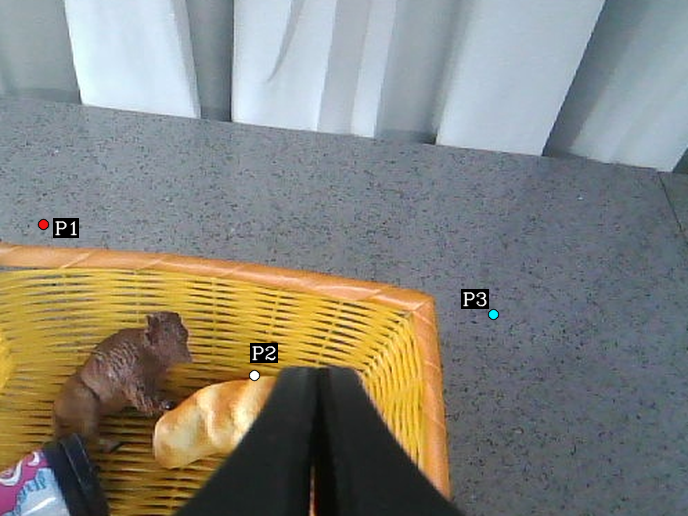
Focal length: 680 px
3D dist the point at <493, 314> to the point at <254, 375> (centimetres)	18.1
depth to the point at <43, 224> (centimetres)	49.5
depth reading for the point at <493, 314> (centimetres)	49.7
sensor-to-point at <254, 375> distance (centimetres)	42.9
